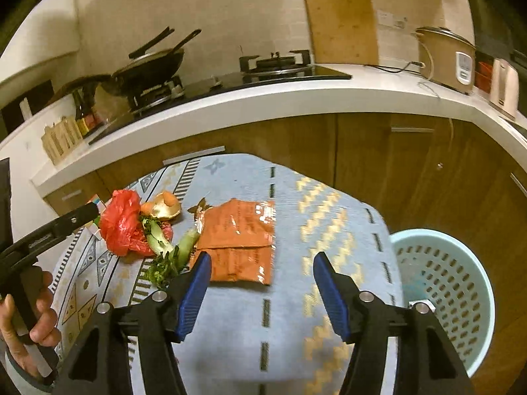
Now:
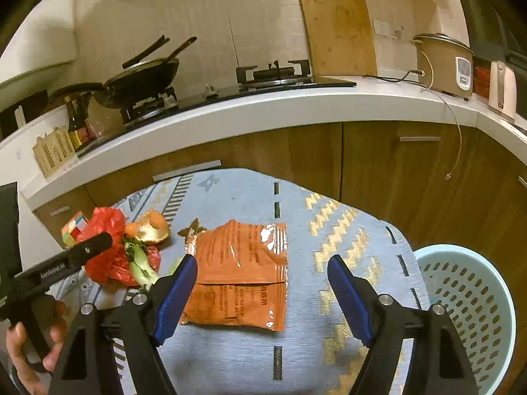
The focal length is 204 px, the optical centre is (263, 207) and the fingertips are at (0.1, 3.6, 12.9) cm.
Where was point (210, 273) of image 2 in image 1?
[215, 240]
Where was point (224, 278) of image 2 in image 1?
[226, 243]
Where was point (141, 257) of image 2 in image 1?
[157, 231]
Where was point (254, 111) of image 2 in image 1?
[256, 103]
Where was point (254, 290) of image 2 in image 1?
[249, 252]
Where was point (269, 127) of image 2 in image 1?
[270, 117]
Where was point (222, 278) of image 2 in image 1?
[225, 243]
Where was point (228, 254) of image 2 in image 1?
[230, 225]
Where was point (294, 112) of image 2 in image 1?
[293, 104]
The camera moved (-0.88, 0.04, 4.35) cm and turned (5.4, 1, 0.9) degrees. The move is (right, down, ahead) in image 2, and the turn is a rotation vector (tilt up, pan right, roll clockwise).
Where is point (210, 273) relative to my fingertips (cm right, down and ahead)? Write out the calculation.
In image 1: (215, 240)
Lens distortion: too large to triangulate
Estimated depth ≈ 14.3 cm
Right of the camera ≈ -4.0 cm
Down from the camera ≈ 4.9 cm
From the fingertips = (right, down, depth) − fingertips = (-4.0, 4.9, 14.3) − (0.1, 3.6, 12.9) = (-4.1, 1.3, 1.4) cm
Would closing now pinch that exact spot? maybe
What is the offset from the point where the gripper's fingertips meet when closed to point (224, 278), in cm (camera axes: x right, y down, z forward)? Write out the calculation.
In image 1: (226, 243)
Lens distortion: too large to triangulate
Estimated depth ≈ 13.7 cm
Right of the camera ≈ -2.8 cm
Down from the camera ≈ 5.0 cm
From the fingertips = (right, down, depth) − fingertips = (-2.8, 5.0, 13.7) − (0.1, 3.6, 12.9) = (-2.9, 1.4, 0.8) cm
Would closing now pinch that exact spot? maybe
